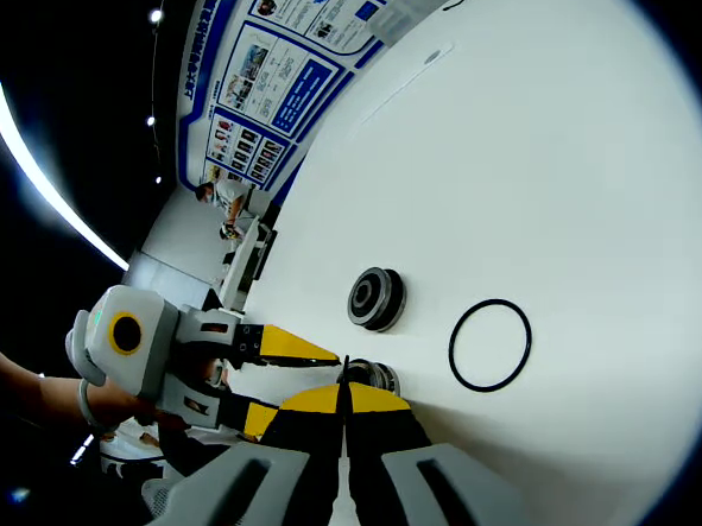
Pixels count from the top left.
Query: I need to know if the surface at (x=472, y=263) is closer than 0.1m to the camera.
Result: No
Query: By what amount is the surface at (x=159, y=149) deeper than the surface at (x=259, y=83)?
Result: 0.80m
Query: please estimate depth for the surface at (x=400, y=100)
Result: 0.33m
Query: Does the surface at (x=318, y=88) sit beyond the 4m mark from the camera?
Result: No
